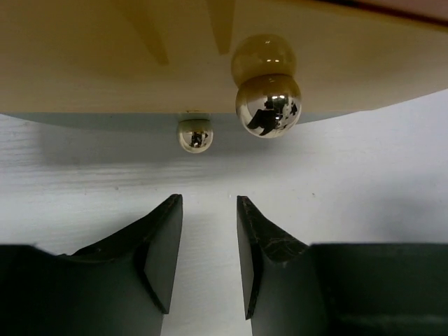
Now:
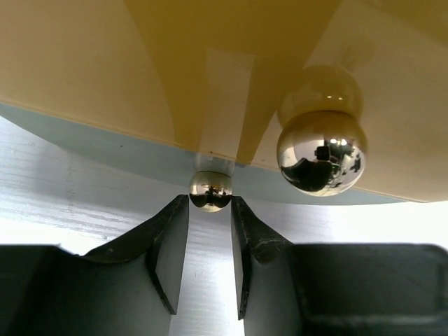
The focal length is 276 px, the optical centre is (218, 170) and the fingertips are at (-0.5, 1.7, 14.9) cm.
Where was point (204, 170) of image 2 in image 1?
[186, 119]
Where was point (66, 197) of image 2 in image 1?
[73, 163]
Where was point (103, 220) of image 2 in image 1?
[111, 175]
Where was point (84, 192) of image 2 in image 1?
[87, 155]
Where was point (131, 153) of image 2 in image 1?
[121, 119]
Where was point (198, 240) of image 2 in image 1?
[193, 174]
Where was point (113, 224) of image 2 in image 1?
[120, 176]
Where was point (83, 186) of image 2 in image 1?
[85, 150]
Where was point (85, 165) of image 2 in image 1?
[81, 132]
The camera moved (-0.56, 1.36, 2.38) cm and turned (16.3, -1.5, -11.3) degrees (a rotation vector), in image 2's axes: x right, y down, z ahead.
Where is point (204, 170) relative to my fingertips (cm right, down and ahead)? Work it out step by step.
Same point in image 1: (186, 119)
Lens distortion: small
Without the rotation = (186, 119) rotated by (-16.3, 1.5, 11.3) degrees = (196, 193)
Disparity in y = 193 - 170 = 23 px
Pixels from centre = 193 - 170 = 23 px
Depth = (focal length * move down - pixels from centre * move ahead) / disparity = (276 * 1.36 - 23 * 2.38) / 23 = (375.36 - 54.74) / 23 = 320.62 / 23 = 13.9 cm
Right of the camera = (x - centre x) * depth / focal length = (204 - 218) * 13.9 / 276 = -0.7 cm
Down from the camera = (y - centre y) * depth / focal length = (170 - 170) * 13.9 / 276 = 0.0 cm
From the fingertips = (right, down, depth) - fingertips = (-0.7, 0.0, 13.9) - (-0.5, 1.7, 14.9) = (-0.2, -1.7, -1.0) cm
Would closing now pinch that exact spot? no
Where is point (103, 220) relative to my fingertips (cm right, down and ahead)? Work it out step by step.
Same point in image 1: (111, 175)
Lens distortion: small, but the parallax is too slight for a reliable depth
Depth: about 17.5 cm
Right of the camera = (x - centre x) * depth / focal length = (103 - 218) * 17.5 / 276 = -7.3 cm
Down from the camera = (y - centre y) * depth / focal length = (220 - 170) * 17.5 / 276 = 3.2 cm
From the fingertips = (right, down, depth) - fingertips = (-7.3, 3.2, 17.5) - (-0.5, 1.7, 14.9) = (-6.8, 1.5, 2.6) cm
Would closing now pinch that exact spot? no
